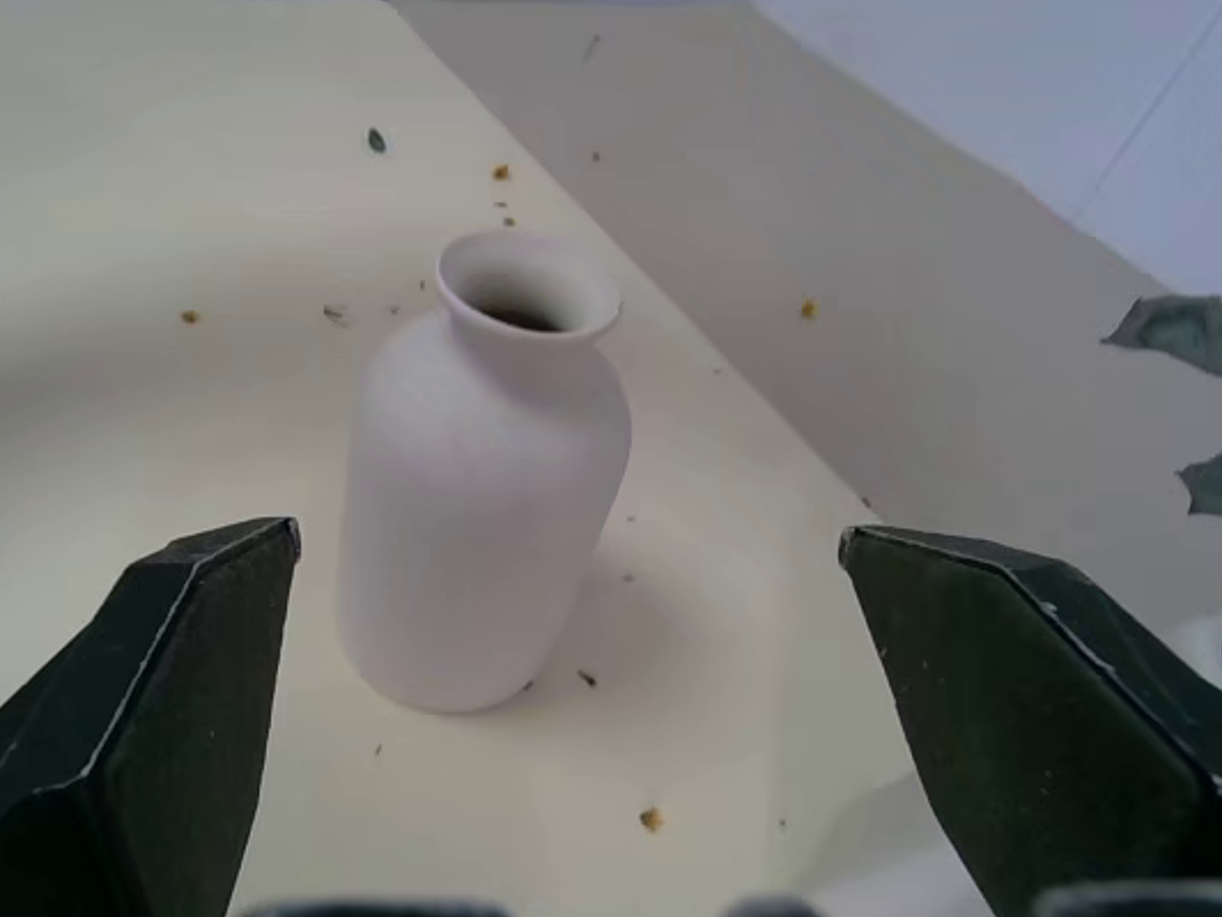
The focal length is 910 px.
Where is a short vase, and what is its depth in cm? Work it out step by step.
Pixel: (481, 506)
Edge pixels: (352, 439), (612, 504)
Size in the image = √((612 - 352)² + (504 - 439)²) = 268 px
Real size ≈ 7.1 cm
Distance = focal length · real size / size in the image = 910 · 7.1 / 268 = 24.1 cm
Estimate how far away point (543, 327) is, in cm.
23.8
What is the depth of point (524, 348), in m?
0.213
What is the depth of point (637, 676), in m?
0.314
